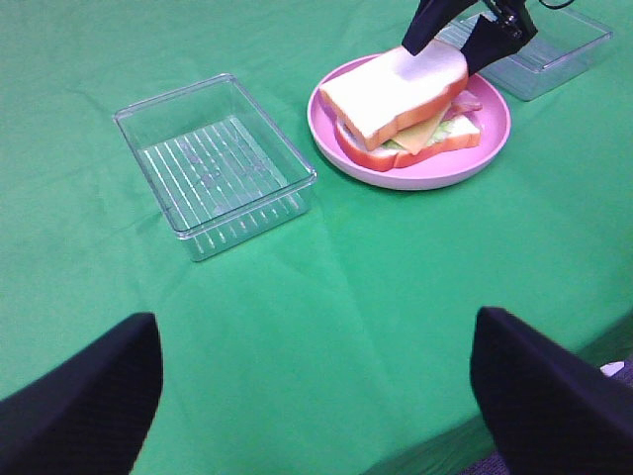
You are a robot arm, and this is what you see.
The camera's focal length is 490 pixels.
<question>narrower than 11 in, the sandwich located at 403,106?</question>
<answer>yes</answer>
